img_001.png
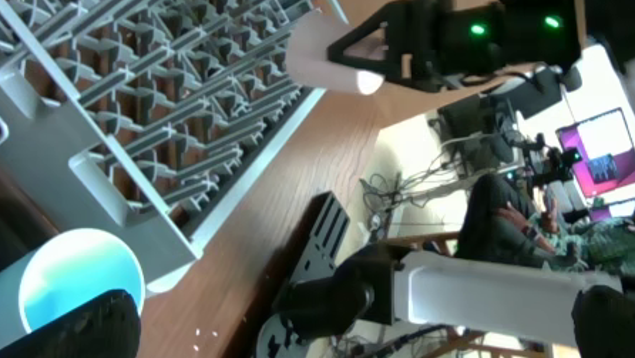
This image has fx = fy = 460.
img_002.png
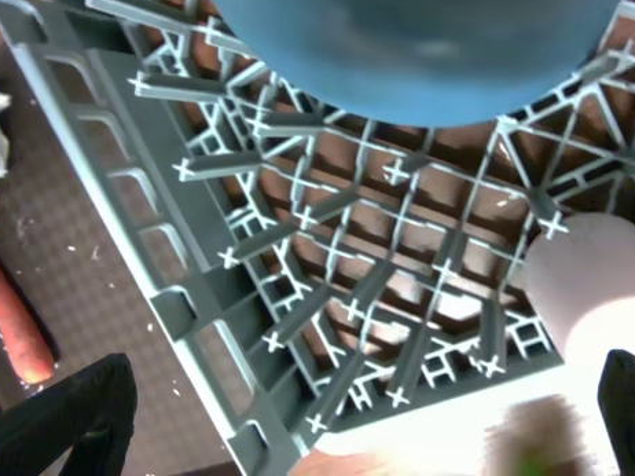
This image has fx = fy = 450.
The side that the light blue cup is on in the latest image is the right.
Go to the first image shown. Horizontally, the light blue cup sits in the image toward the left.
